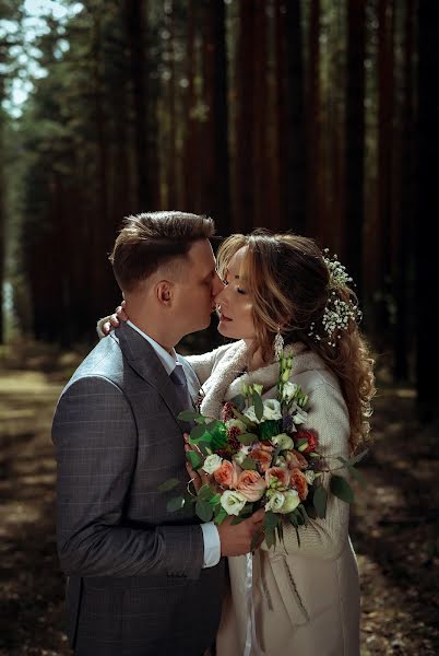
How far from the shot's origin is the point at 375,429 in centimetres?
1263

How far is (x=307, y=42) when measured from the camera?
21.7 m

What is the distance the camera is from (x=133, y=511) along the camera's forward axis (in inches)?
125

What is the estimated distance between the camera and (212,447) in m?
3.18

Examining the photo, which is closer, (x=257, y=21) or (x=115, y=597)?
(x=115, y=597)

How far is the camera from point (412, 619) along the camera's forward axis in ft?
20.4

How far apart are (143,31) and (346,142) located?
22.8 ft

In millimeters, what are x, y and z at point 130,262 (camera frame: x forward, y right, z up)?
(3385, -371, 271)

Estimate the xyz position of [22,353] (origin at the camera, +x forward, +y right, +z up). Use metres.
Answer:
(48.59, -11.80, -1.54)

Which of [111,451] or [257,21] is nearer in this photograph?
[111,451]

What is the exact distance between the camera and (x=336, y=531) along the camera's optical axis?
3354 millimetres

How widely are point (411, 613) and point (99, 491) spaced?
163 inches

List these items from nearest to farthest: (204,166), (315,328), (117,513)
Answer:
(117,513)
(315,328)
(204,166)

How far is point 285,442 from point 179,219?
1.05 m

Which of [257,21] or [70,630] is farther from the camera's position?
[257,21]

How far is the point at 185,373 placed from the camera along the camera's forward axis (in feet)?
12.8

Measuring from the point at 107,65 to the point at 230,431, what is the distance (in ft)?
87.9

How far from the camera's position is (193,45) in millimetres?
24125

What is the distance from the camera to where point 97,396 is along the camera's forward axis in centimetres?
309

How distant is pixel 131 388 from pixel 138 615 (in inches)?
35.8

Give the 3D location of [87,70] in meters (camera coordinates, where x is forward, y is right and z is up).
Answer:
(28.41, -4.61, 9.00)

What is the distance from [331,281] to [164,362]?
889 millimetres

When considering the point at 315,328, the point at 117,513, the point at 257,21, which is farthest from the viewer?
the point at 257,21
